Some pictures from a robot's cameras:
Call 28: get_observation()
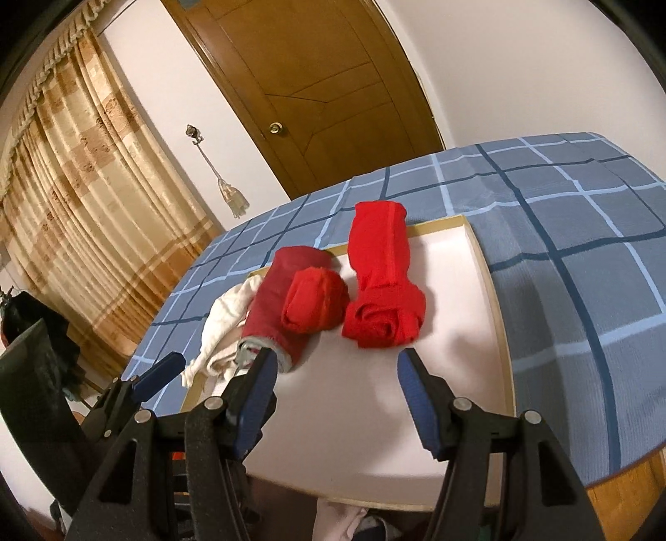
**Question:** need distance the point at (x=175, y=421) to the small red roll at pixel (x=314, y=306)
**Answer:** Approximately 13.9cm

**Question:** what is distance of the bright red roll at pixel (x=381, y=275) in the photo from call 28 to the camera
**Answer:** Approximately 18.2cm

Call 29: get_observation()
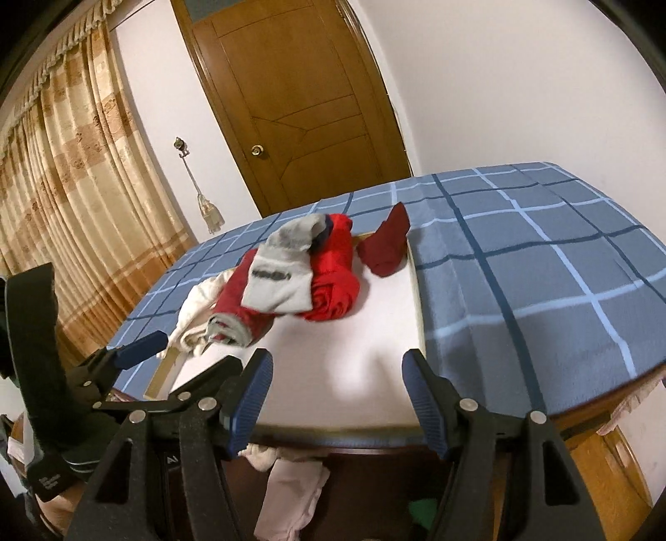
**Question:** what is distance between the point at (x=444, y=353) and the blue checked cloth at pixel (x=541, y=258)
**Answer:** Approximately 14.8cm

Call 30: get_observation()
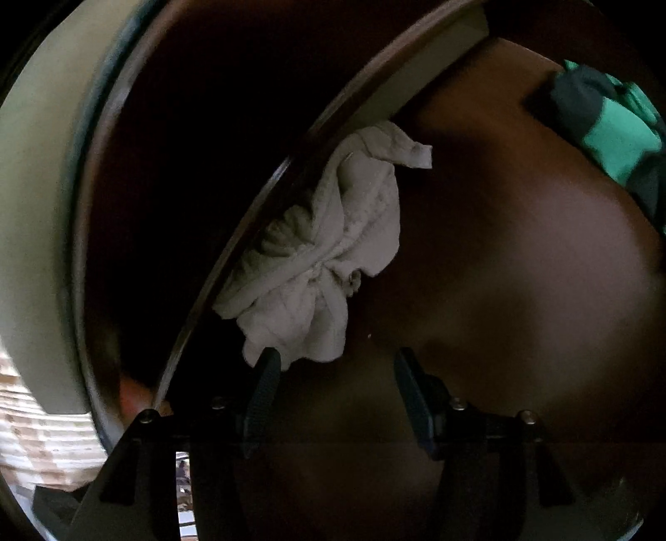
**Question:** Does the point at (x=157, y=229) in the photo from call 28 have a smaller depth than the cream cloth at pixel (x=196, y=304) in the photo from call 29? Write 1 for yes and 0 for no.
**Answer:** 0

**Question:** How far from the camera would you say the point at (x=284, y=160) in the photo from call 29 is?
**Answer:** Approximately 107.7cm

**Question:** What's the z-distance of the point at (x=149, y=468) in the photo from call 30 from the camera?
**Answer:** Approximately 3.9cm

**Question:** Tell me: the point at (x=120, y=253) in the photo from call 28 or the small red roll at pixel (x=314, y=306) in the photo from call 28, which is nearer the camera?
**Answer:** The small red roll at pixel (x=314, y=306) in the photo from call 28

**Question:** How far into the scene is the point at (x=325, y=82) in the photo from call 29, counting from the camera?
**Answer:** Approximately 88.2cm

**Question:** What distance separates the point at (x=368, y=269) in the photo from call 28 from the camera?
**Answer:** Approximately 19.0cm

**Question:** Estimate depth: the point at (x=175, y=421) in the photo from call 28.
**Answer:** Approximately 6.7cm

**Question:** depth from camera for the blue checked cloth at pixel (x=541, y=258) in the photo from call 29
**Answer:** Approximately 18.9cm

